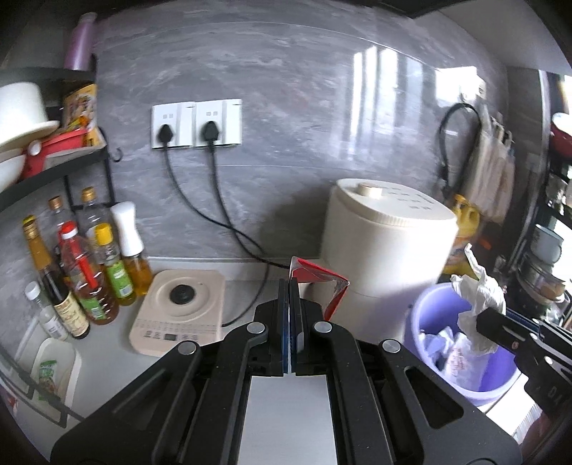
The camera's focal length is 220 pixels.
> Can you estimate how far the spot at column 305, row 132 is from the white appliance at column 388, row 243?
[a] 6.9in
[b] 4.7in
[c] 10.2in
[c] 10.2in
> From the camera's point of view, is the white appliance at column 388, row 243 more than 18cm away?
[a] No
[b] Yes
[b] Yes
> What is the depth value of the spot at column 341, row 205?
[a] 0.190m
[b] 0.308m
[b] 0.308m
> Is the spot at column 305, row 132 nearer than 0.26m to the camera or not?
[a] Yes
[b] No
[b] No
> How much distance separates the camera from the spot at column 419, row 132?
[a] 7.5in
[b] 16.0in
[b] 16.0in
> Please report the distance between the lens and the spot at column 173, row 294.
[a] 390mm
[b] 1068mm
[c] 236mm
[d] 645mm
[a] 390mm
